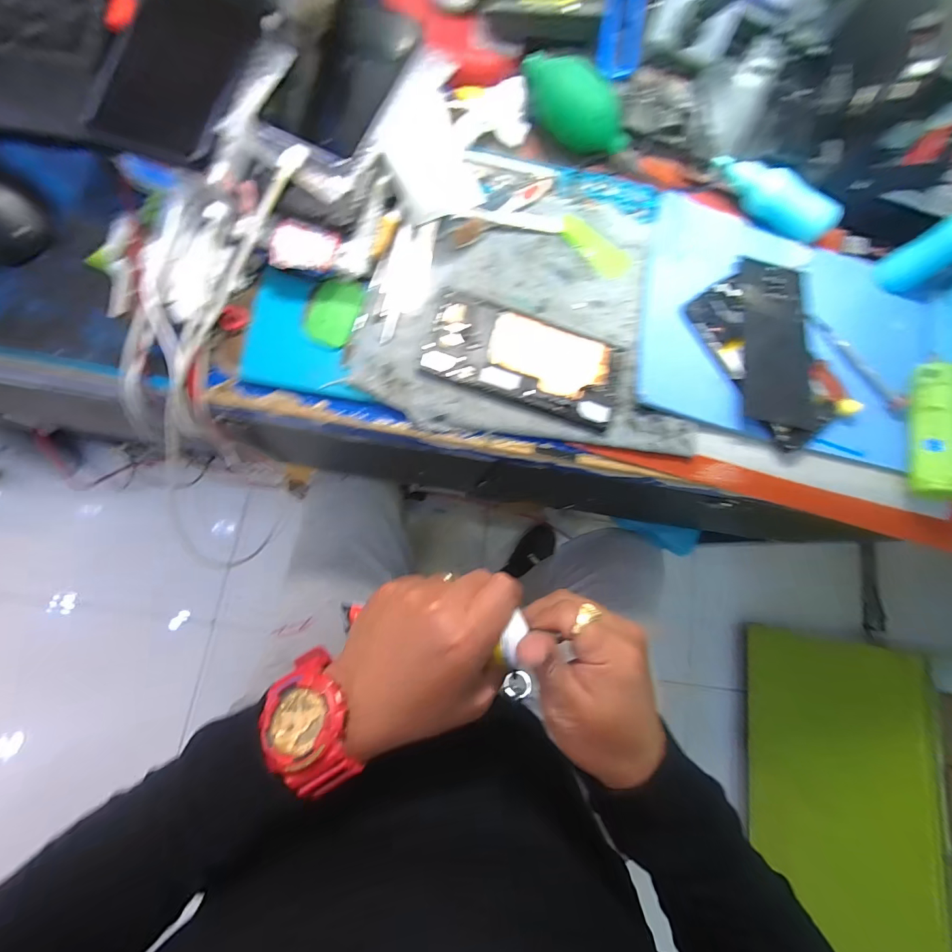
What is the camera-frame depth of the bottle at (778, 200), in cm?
39.3
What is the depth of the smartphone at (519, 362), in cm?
34.7
